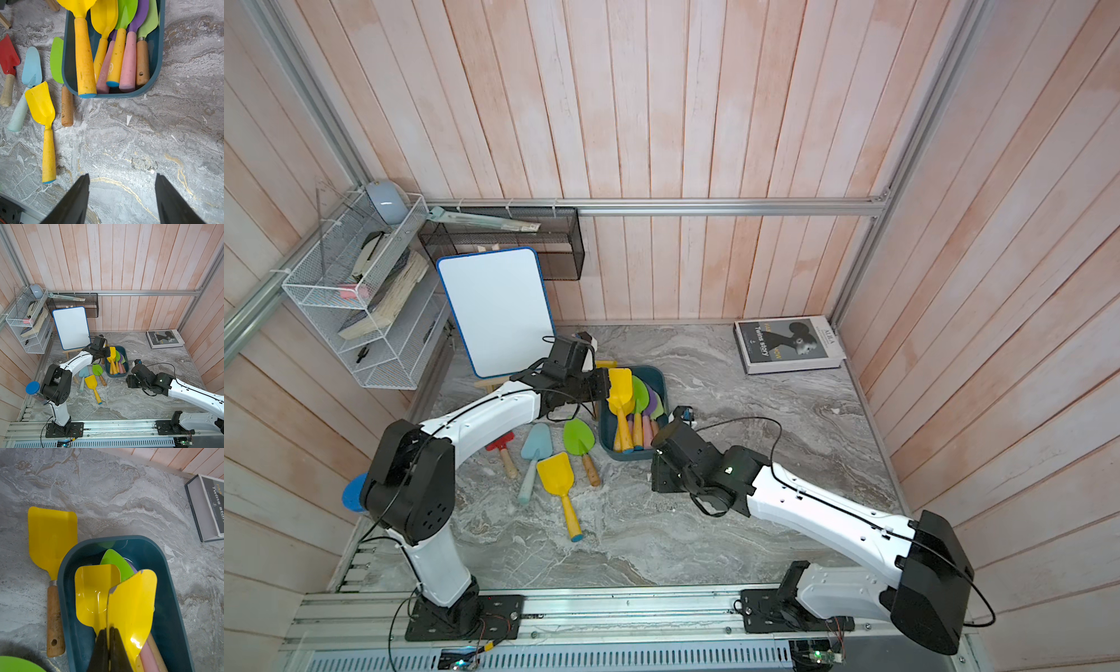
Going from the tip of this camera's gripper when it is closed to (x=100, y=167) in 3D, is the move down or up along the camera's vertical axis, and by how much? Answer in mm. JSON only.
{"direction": "down", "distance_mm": 52}

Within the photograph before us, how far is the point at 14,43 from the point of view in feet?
1.281

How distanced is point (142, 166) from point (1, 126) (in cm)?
39.9

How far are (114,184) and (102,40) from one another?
25.5cm

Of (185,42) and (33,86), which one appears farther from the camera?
(33,86)

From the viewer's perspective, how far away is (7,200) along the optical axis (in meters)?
0.339

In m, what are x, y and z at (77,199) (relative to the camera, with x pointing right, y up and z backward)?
(-0.019, -0.047, -0.075)

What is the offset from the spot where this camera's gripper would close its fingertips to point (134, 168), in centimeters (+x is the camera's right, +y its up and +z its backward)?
(3.1, -4.5, -13.0)

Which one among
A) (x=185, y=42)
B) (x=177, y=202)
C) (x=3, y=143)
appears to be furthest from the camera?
(x=3, y=143)

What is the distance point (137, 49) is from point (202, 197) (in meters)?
0.243

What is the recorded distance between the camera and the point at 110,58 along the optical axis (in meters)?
0.215

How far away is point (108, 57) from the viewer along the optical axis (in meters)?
0.226

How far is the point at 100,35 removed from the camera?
26.8cm

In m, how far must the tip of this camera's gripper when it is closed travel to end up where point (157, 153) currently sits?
0.137

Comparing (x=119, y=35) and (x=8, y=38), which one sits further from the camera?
(x=8, y=38)

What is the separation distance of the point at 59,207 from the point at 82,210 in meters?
0.024

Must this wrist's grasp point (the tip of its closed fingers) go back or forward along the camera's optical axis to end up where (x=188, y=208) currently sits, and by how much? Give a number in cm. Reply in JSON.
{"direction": "back", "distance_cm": 3.6}

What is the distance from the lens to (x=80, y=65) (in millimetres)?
168

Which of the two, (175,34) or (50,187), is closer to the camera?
(175,34)

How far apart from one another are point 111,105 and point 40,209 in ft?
0.906

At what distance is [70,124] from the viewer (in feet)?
0.837

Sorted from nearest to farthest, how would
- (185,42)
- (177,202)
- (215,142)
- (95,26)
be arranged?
(177,202), (215,142), (185,42), (95,26)

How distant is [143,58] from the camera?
7.75 inches

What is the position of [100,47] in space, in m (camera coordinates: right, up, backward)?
(-0.020, 0.112, -0.236)

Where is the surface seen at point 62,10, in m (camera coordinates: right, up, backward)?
(-0.123, 0.240, -0.326)

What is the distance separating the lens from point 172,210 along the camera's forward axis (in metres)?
0.064
